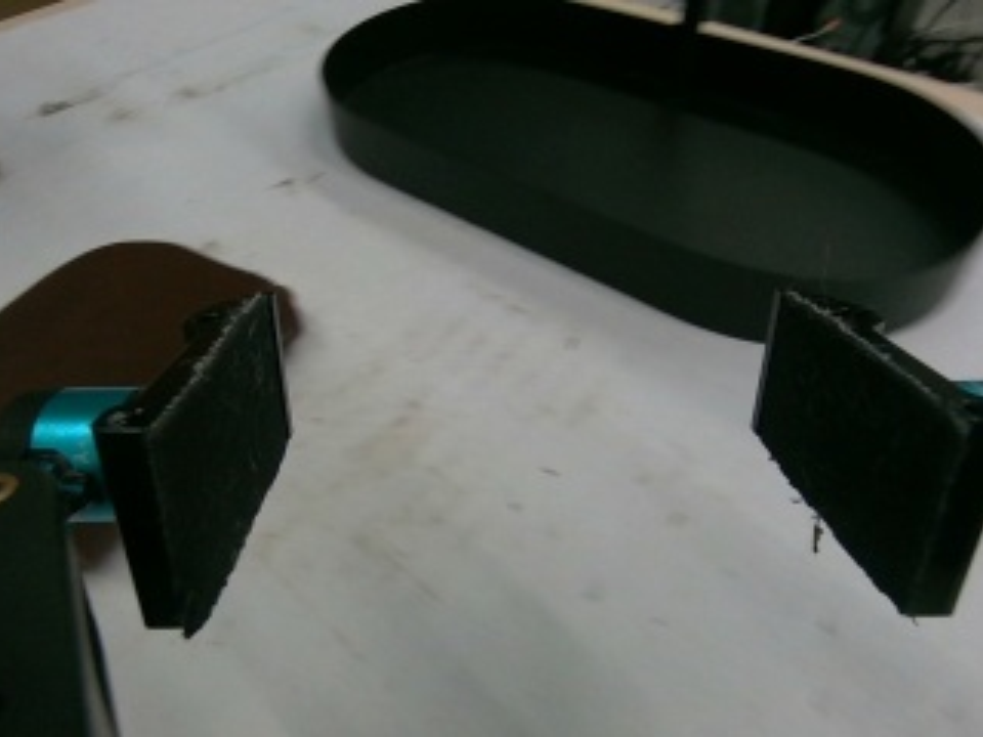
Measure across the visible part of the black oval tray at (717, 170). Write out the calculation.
True span ~ 28.7 cm
Edges: (323, 69), (964, 252)
Span in the image = sqrt((964 - 323)**2 + (252 - 69)**2) = 667 px
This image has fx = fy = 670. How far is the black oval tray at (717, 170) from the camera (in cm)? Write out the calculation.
Distance from the camera = focal length * true span / span in the image = 670 * 28.7 / 667 = 28.8 cm
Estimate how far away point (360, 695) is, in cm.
15.5
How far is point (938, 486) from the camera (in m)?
0.073
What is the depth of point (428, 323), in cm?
23.7
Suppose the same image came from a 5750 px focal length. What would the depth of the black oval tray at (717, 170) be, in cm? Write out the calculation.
Distance from the camera = focal length * true span / span in the image = 5750 * 28.7 / 667 = 247.4 cm
